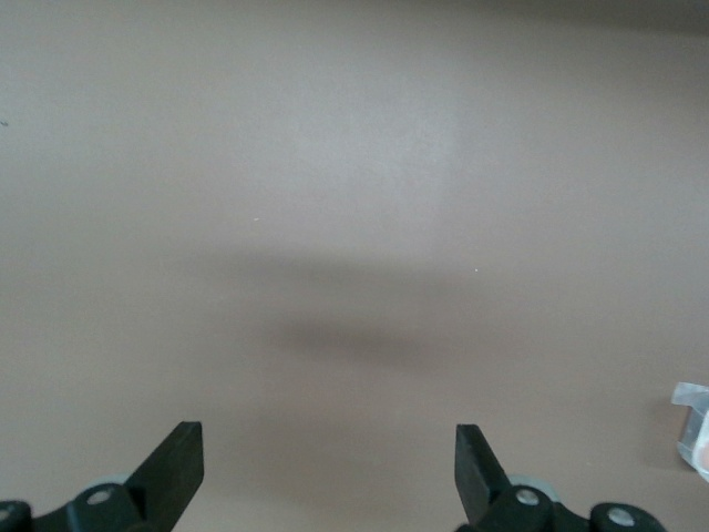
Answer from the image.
**In this picture, how far from the camera is the spot at (206,104)? No need to be exact.**
50 centimetres

**Using depth, how far is the spot at (649,412) from the spot at (197,379)? No need to be exact.**
60 centimetres

**Is it more than 30 centimetres from the camera to the spot at (592,499)? Reply YES or NO.**
YES

**Looking at this photo, what's the depth of the spot at (649,412)? No need to be exact.**
56 centimetres

**the camera and the spot at (48,471) less than 90 centimetres apart? Reply YES or NO.**
YES

